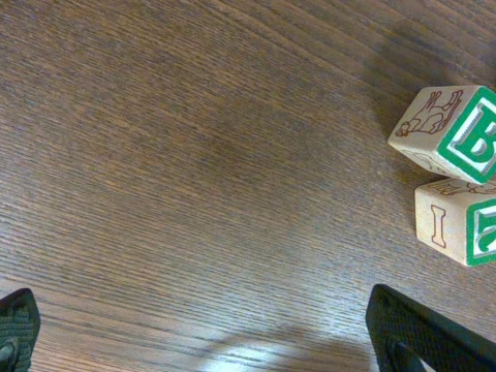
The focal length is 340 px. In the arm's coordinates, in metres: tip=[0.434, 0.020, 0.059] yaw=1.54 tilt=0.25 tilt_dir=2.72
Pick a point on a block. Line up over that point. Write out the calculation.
Block: pixel (460, 129)
Spot straight below the gripper: (190, 226)
Gap right in the image ≈ 0.105 m
Gap up in the image ≈ 0.048 m
Image right, in the arm's axes = (cos(yaw), sin(yaw)) = (cos(1.54), sin(1.54)) = (0.031, 1.000)
Image up, in the arm's axes = (-sin(yaw), cos(yaw)) = (-1.000, 0.031)
Move = gap right * image right + gap up * image up = 0.105 * (0.031, 1.000) + 0.048 * (-1.000, 0.031) = (-0.045, 0.106) m
Goal = tip + move = (0.434, 0.020) + (-0.045, 0.106) = (0.389, 0.126) m
Distance to move = sqrt((-0.045)^2 + 0.106^2) = 0.115 m
Lined up already (within 0.02 m)? 0.115 >= 0.02, so no
